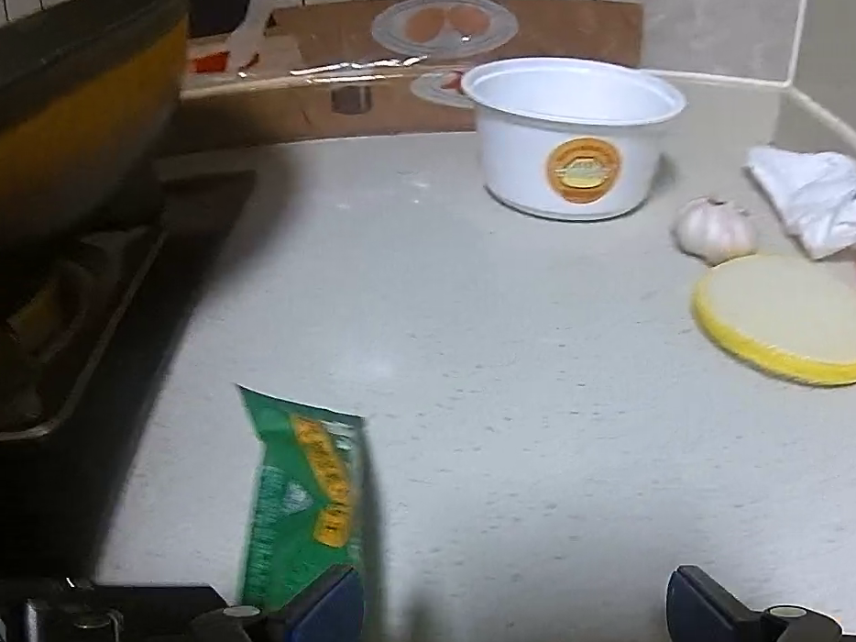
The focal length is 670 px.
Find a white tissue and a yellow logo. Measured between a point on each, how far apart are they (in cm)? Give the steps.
White tissue: pixel (823, 197), depth ≈ 39.7 cm
Yellow logo: pixel (584, 168), depth ≈ 38.3 cm
Offset across the image ≈ 16.6 cm
Depth offset = 39.7 - 38.3 = 1.4 cm
Total distance = sqrt(offset across the image^2 + depth offset^2) = sqrt(16.6^2 + 1.4^2) = 16.7 cm
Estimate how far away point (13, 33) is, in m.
0.322
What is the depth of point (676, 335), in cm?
33.2
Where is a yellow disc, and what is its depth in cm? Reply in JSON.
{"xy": [782, 313], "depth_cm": 32.5}
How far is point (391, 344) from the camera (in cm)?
32.4
